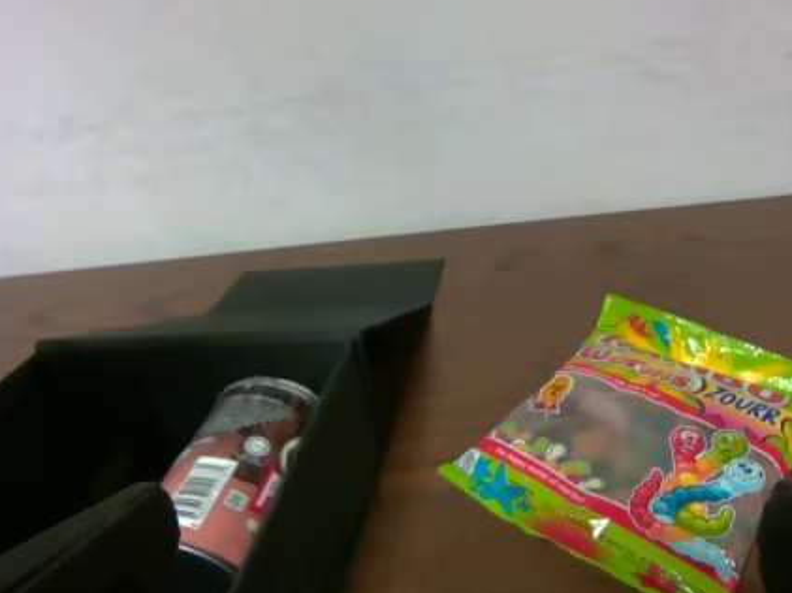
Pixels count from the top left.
Tell me whether the gummy bag near (629, 465) sits left of the fingers. Reply YES or NO.
NO.
Please report the left/right offset of the can near (224, 477) from the gripper. Roughly is fine.
Left: 10 cm.
what depth is the can near (224, 477) at
Roughly is fine.
27 cm.
